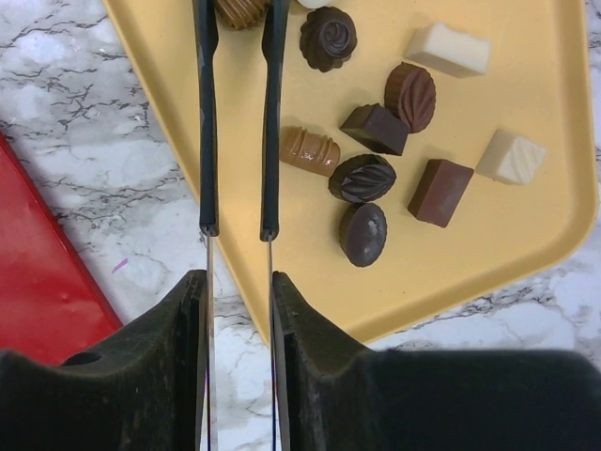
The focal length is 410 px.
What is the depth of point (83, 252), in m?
0.230
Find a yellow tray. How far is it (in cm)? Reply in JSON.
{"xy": [519, 225], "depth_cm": 25.7}
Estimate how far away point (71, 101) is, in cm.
20.3
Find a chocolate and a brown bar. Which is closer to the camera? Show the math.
Chocolate: at (328, 41), depth ~ 19.2 cm
Brown bar: at (447, 176), depth ~ 22.2 cm
Comparison: 19.2 < 22.2
Answer: chocolate
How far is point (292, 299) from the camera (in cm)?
10.9
